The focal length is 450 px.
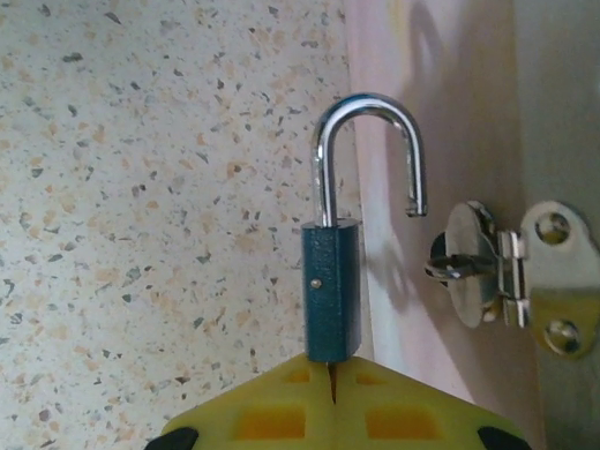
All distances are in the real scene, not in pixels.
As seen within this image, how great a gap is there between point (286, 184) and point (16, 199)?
0.066 m

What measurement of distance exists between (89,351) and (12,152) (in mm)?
51

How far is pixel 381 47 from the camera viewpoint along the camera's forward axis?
0.112 meters

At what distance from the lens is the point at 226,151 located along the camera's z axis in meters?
0.124

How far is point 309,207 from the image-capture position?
0.431 feet

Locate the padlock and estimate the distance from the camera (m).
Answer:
[334,276], 0.084 m

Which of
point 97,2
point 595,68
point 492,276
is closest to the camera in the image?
point 595,68

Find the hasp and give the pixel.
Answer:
[520, 263]

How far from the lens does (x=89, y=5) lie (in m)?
0.112

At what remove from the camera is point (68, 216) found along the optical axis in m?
0.113

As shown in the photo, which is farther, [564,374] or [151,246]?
[151,246]

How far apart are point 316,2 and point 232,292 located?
0.087m

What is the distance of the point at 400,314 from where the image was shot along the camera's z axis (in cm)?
11.8

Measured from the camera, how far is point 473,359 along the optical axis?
0.087 metres

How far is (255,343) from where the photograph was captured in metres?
0.128

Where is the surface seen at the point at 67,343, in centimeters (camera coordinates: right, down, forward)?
(-5.6, 2.9, 11.4)

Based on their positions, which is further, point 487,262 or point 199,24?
point 199,24

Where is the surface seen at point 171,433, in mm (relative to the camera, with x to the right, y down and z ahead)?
(-18, 29, 65)
